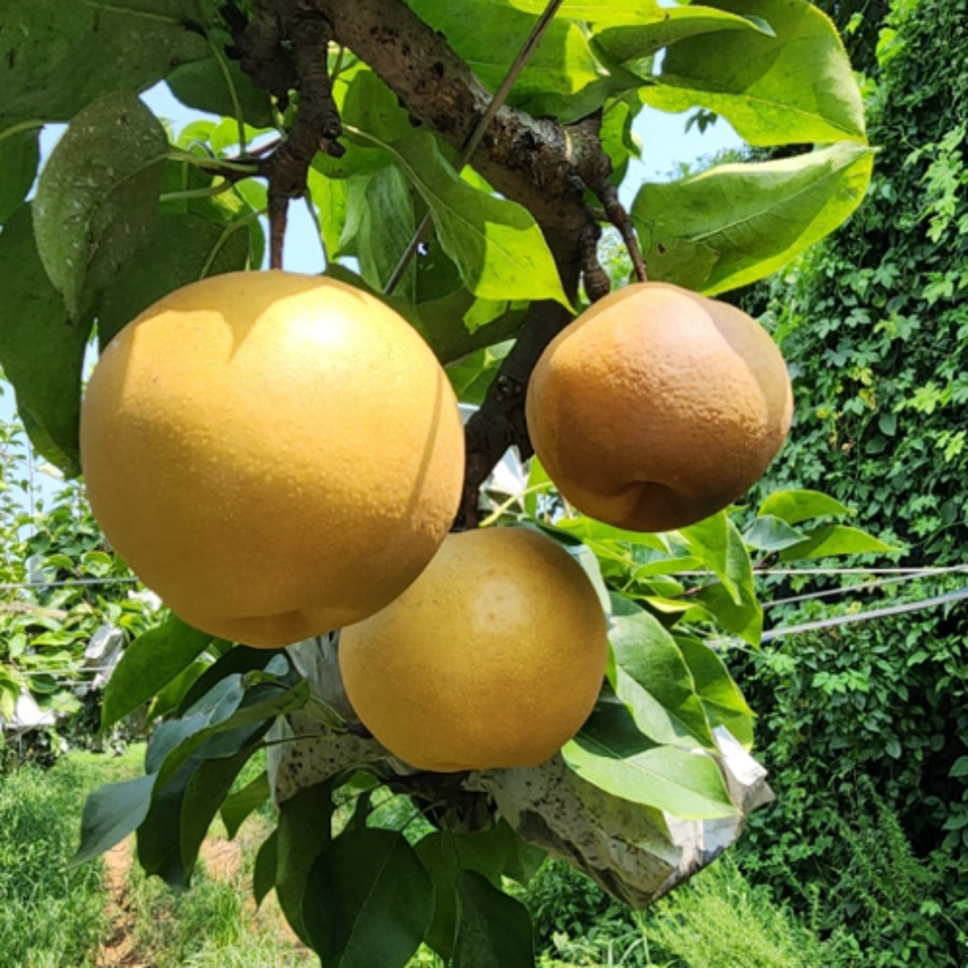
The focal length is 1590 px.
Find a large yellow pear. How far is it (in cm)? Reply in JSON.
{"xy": [272, 453], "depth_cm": 43.2}
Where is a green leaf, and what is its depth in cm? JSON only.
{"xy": [748, 215], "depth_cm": 59.8}
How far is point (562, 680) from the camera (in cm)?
58.3
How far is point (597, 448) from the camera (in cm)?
51.2
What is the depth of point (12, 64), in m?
0.508
